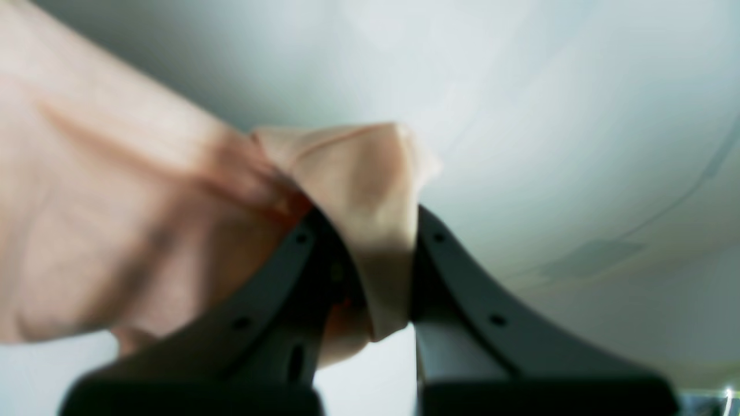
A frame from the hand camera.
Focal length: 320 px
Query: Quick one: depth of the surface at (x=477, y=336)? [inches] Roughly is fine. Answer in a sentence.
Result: The surface at (x=477, y=336) appears at a camera distance of 2 inches.
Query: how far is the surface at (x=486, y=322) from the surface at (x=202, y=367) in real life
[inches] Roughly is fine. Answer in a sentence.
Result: The direct distance between the surface at (x=202, y=367) and the surface at (x=486, y=322) works out to 2 inches.
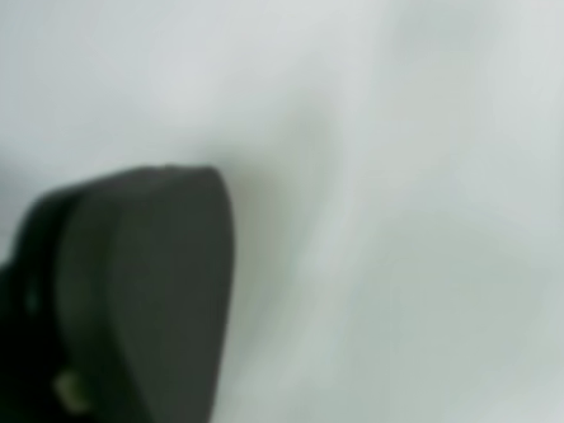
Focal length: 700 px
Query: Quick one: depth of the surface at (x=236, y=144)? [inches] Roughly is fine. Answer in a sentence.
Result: The surface at (x=236, y=144) appears at a camera distance of 11 inches.
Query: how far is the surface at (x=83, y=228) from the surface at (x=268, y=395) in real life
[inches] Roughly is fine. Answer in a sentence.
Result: The direct distance between the surface at (x=268, y=395) and the surface at (x=83, y=228) works out to 8 inches.
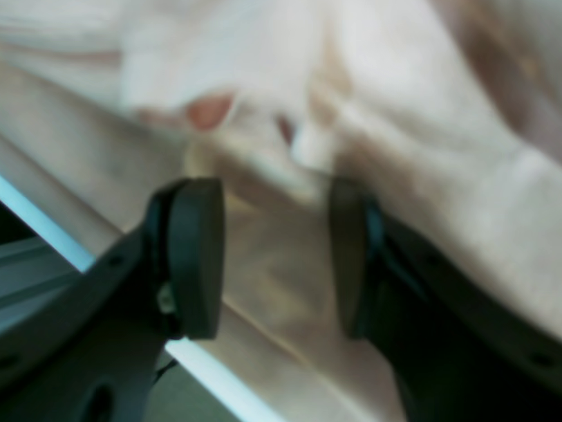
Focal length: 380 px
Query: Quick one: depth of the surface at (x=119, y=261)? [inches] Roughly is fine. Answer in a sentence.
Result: The surface at (x=119, y=261) appears at a camera distance of 3 inches.
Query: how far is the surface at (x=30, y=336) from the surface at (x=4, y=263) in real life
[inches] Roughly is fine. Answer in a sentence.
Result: The direct distance between the surface at (x=4, y=263) and the surface at (x=30, y=336) works out to 8 inches.
